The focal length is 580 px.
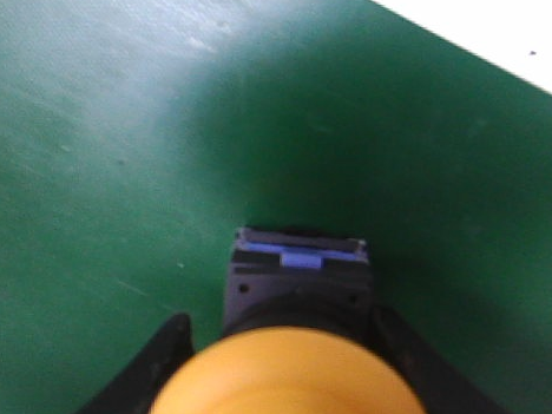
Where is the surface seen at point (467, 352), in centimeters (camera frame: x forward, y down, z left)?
(15.1, 3.7, -4.9)

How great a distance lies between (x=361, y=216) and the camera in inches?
5.67

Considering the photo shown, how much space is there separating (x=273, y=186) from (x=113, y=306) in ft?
0.165

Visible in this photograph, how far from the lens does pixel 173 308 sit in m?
0.148

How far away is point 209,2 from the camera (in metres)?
0.135

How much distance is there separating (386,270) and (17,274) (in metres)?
0.092

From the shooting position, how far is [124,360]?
150 millimetres

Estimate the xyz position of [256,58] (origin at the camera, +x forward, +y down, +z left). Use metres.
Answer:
(0.137, -0.035, 0.005)

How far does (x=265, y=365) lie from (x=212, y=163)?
0.241 feet

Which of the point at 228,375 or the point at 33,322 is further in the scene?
the point at 33,322

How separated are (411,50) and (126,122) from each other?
0.229ft

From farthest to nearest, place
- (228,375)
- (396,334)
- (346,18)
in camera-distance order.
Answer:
(346,18)
(396,334)
(228,375)

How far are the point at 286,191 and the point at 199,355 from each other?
0.218 ft

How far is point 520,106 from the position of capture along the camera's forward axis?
140mm

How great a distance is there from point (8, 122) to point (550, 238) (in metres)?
0.135

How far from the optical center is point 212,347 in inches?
3.27

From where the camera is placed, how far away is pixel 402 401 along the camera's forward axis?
78 millimetres

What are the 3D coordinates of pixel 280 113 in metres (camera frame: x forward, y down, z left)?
(0.139, -0.022, -0.001)

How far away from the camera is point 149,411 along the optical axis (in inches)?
3.14

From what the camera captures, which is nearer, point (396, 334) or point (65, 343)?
point (396, 334)

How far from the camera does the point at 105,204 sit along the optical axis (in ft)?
0.469

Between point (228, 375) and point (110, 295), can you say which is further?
point (110, 295)

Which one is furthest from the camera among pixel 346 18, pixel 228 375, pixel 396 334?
pixel 346 18
